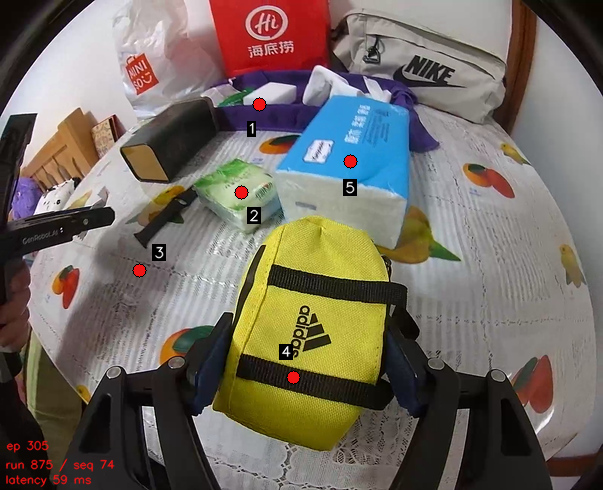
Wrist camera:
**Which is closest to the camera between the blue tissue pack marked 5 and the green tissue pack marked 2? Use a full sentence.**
The blue tissue pack marked 5 and the green tissue pack marked 2 differ in depth, and the closer of them is the blue tissue pack.

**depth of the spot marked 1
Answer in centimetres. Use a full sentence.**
The depth of the spot marked 1 is 25.1 cm.

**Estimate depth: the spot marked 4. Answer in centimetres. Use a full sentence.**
Measured from the camera, the spot marked 4 is 8.3 cm away.

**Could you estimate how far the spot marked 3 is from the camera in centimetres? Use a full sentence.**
Looking through the camera, the spot marked 3 is about 17.1 cm away.

